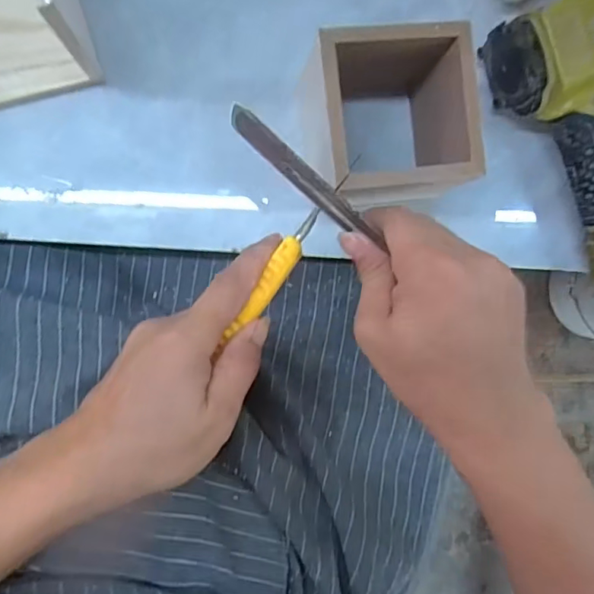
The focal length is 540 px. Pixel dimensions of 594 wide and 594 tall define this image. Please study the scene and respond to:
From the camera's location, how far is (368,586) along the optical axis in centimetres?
33.3

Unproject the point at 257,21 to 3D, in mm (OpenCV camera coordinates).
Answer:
(-27, -190, 375)

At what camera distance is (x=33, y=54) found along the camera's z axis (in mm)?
339

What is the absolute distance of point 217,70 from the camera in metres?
0.37

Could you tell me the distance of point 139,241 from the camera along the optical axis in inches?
14.39

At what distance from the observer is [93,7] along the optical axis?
0.35m

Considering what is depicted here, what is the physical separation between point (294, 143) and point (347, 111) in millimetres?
46

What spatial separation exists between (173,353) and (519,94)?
281mm

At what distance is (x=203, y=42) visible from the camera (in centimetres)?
36.9

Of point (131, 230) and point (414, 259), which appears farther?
point (131, 230)

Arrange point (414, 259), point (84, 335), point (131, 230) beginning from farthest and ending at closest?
point (131, 230) → point (84, 335) → point (414, 259)

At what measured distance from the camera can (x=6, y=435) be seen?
0.31 meters

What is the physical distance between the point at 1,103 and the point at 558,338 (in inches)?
44.04

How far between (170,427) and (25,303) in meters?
0.14

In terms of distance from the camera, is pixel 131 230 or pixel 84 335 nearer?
pixel 84 335

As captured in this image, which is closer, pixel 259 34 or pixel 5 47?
pixel 5 47

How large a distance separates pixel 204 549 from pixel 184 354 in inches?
5.06

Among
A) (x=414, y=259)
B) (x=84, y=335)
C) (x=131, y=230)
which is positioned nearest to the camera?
(x=414, y=259)

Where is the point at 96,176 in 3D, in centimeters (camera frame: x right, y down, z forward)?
(-13.6, -8.2, 36.8)

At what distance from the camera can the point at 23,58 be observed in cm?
33.8

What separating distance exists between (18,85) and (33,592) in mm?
292

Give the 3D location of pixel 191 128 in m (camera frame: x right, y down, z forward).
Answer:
(-0.072, -0.115, 0.369)

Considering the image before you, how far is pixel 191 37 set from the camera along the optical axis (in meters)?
0.37
